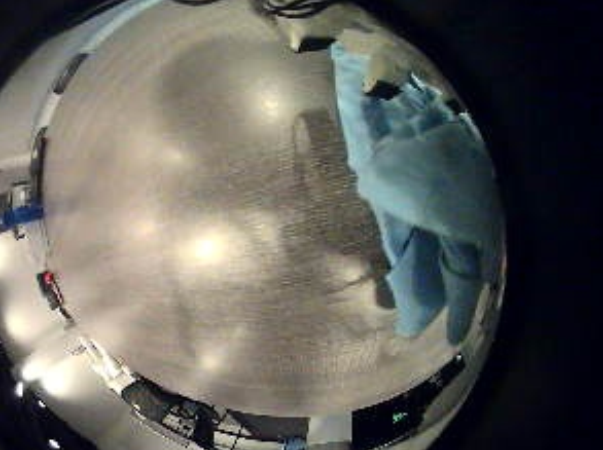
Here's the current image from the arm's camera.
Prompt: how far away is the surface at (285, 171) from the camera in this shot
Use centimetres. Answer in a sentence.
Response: The z-distance from the camera to the surface at (285, 171) is 8.8 centimetres.

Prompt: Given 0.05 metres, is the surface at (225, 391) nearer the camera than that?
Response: no

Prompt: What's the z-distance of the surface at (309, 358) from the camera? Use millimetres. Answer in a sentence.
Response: In camera coordinates, the surface at (309, 358) has a depth of 106 millimetres.

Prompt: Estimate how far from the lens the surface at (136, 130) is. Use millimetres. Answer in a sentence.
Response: Along the camera's viewing axis, the surface at (136, 130) is 71 millimetres out.

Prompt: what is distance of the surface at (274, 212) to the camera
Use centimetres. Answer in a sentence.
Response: Seen from the camera, the surface at (274, 212) lies at a depth of 9.0 centimetres.

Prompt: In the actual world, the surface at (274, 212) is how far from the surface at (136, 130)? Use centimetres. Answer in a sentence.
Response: From the surface at (274, 212) to the surface at (136, 130) it is 14.2 centimetres.

